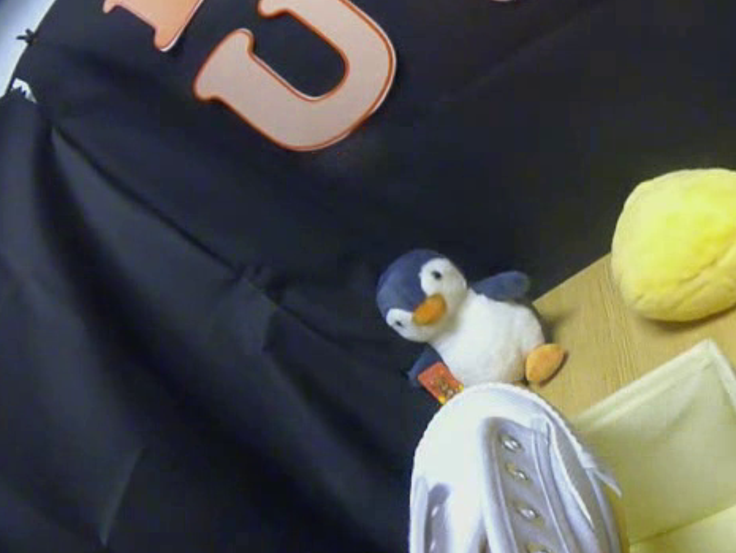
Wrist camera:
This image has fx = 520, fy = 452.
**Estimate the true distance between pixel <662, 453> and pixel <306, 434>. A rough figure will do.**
About 0.81m, straight-line.

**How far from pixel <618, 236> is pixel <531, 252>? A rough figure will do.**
0.37m

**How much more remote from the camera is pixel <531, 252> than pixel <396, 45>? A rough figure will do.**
It's 0.14m farther away.

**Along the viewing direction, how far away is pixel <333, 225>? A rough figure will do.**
Roughly 0.91m from the viewpoint.

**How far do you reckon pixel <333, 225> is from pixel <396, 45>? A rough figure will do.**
Straight line: 0.37m.

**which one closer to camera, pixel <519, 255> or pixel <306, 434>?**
Going with pixel <519, 255>.

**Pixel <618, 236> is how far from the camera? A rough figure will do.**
0.44m, roughly.

